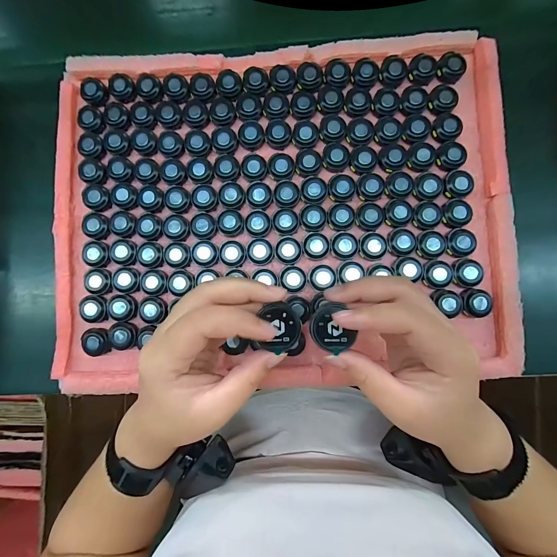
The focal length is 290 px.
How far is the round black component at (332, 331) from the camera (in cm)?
18.0
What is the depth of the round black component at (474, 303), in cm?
29.9
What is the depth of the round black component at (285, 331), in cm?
17.6
